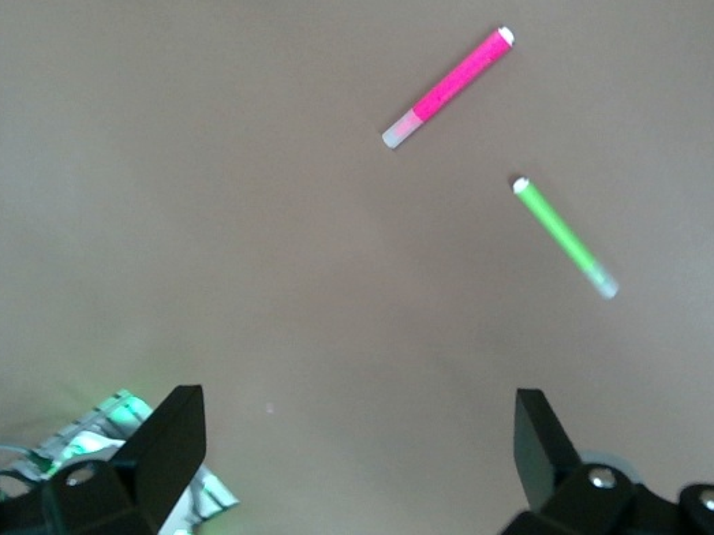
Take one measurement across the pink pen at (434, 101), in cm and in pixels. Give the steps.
Real span: about 13.4 cm
Edges: (387, 145), (510, 32)
Span in the image = sqrt((510 - 387)^2 + (145 - 32)^2) = 167 px
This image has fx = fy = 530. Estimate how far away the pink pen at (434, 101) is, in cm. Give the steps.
Depth = focal length * real span / span in the image = 530 * 13.4 / 167 = 42.5 cm
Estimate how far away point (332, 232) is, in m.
0.493
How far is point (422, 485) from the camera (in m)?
0.575
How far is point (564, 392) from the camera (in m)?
0.510
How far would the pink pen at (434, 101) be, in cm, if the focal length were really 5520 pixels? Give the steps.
Depth = focal length * real span / span in the image = 5520 * 13.4 / 167 = 442.9 cm
